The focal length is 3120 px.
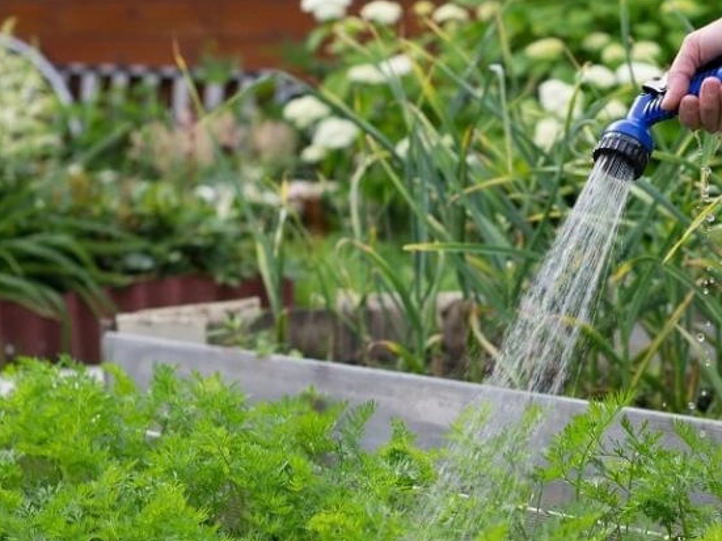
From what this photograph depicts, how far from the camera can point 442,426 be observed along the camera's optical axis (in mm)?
5584

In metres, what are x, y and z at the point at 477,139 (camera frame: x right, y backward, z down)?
(0.26, -6.97, -0.29)

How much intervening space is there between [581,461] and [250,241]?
6.17 metres

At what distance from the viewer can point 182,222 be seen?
9922 millimetres

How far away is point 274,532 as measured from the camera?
3.78 m

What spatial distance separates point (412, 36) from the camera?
13.7 metres

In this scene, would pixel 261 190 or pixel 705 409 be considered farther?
pixel 261 190

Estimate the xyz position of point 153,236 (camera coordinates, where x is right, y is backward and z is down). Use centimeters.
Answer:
(-66, -994, -11)

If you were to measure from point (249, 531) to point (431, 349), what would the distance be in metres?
2.75

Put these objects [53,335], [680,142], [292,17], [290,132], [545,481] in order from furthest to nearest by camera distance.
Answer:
[292,17]
[290,132]
[53,335]
[680,142]
[545,481]

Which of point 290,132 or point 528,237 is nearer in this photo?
point 528,237

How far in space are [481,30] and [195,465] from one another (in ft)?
22.8

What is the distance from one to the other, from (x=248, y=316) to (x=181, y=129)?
6.03m

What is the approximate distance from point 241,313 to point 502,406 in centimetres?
227

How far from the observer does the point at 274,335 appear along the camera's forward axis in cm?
666

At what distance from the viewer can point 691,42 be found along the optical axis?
405 centimetres

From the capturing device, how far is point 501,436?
13.5 feet

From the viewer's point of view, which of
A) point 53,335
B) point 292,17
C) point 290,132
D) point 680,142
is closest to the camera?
point 680,142

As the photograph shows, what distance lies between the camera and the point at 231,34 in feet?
50.4

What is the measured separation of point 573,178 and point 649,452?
2519mm

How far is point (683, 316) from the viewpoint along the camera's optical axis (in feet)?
19.0

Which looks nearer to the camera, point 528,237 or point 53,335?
point 528,237

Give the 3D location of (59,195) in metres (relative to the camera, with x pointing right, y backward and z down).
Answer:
(-0.96, -9.93, -0.24)
